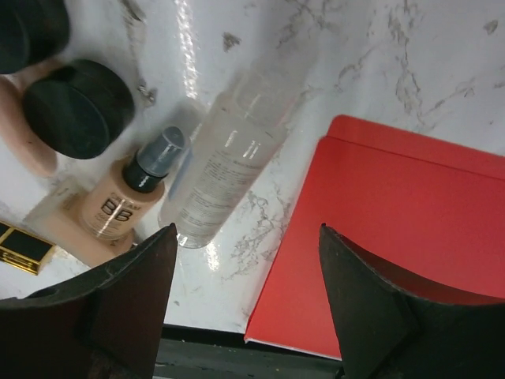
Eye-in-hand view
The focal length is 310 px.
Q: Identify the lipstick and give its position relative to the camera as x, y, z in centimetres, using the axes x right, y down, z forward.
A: (-19.9, 5.1, 26.2)
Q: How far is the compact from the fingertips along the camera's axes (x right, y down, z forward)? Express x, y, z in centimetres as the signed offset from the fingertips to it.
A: (-8.3, -6.2, 0.2)
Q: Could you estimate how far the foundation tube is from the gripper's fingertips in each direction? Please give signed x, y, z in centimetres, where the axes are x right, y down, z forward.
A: (-7.9, -1.4, 3.5)
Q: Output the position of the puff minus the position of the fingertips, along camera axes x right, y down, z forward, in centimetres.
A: (-12.1, -4.4, 1.4)
